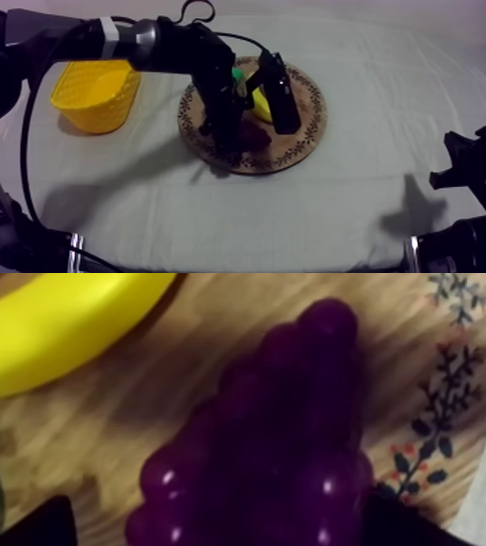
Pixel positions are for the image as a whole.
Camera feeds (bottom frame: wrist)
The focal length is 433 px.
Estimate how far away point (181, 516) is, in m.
0.12
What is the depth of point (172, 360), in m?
0.16
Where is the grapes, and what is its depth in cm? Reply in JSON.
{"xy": [268, 454], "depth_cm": 11.3}
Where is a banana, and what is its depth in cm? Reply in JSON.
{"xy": [35, 314], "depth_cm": 12.1}
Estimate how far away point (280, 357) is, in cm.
11.5
